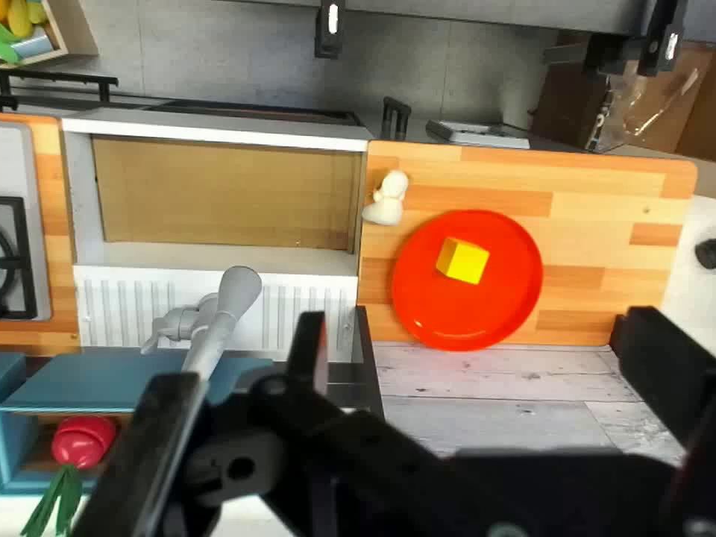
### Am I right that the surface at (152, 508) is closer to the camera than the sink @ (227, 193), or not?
yes

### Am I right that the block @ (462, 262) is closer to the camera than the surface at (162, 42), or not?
yes

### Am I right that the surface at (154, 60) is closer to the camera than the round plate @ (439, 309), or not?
no

